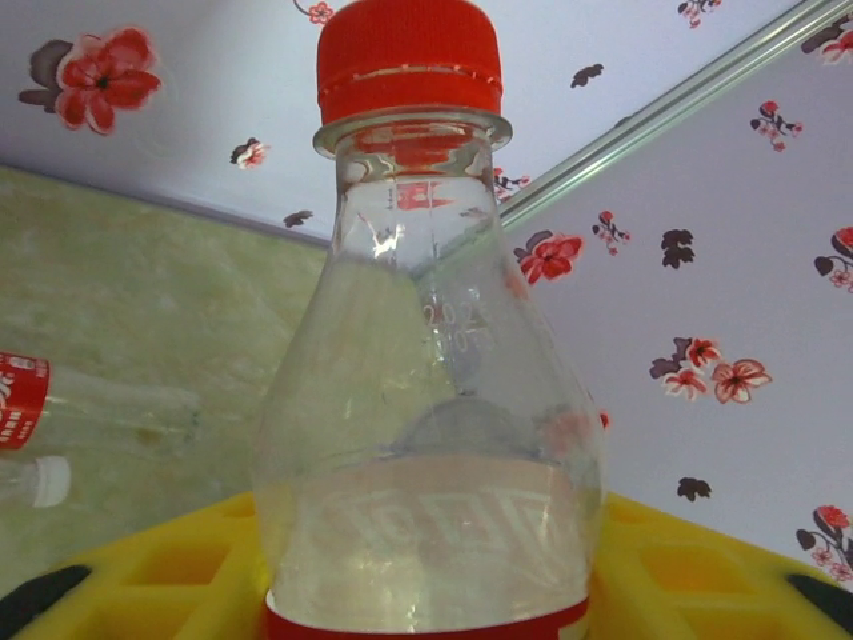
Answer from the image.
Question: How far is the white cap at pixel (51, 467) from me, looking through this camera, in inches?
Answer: 13.3 in

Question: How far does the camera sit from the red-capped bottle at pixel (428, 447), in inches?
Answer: 2.7 in

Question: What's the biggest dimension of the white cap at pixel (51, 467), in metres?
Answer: 0.031 m

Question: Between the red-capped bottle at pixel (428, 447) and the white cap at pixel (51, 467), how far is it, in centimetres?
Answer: 37.3 cm

